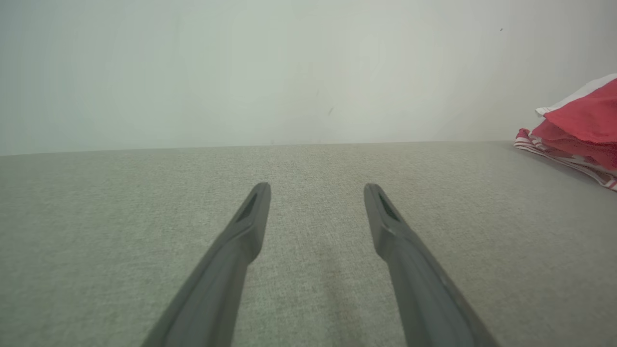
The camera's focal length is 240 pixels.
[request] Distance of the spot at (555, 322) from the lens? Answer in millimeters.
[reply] 121 millimeters.
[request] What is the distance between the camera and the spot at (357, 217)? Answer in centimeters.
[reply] 17.8 centimeters.
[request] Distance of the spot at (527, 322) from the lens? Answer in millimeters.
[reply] 119 millimeters.
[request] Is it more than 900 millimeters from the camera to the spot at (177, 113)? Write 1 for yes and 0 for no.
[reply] 0
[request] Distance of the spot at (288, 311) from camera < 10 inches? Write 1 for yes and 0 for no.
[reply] 1
